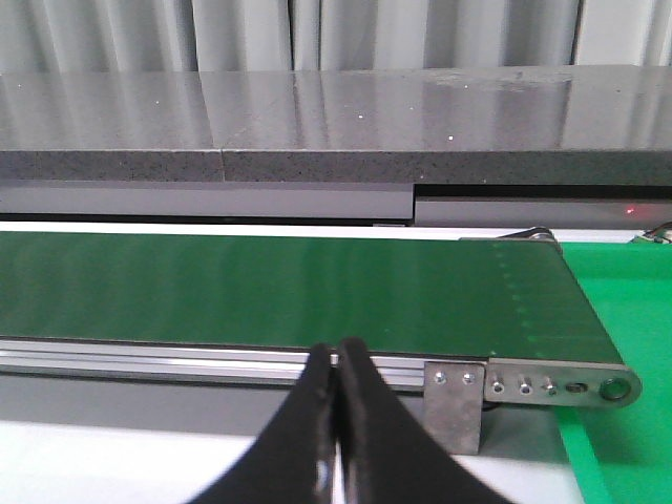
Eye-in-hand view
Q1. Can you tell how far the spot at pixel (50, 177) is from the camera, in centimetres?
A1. 61.4

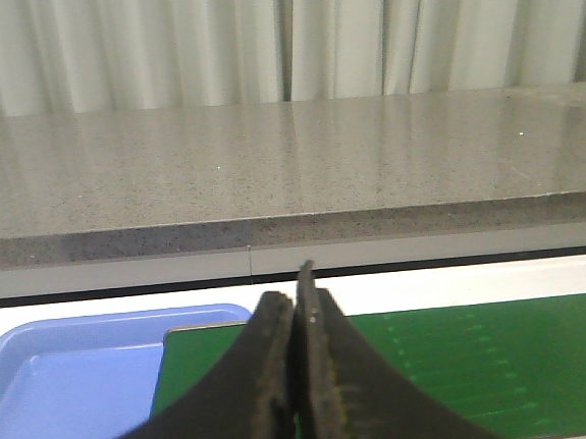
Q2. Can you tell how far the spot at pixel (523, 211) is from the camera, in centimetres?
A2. 61.4

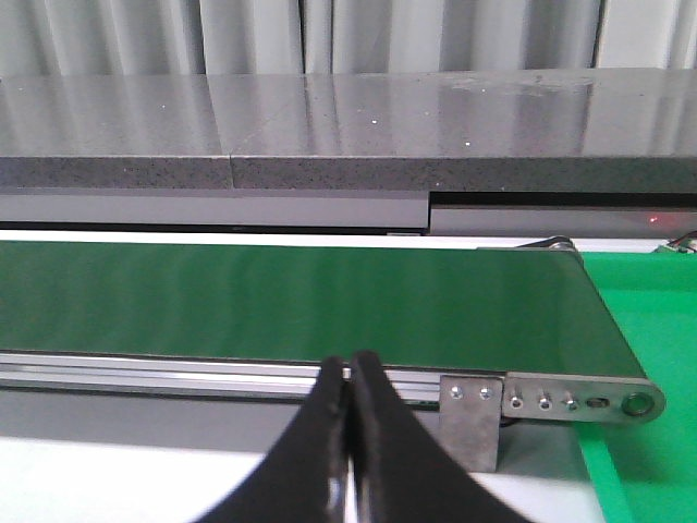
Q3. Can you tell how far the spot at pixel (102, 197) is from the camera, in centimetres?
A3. 63.7

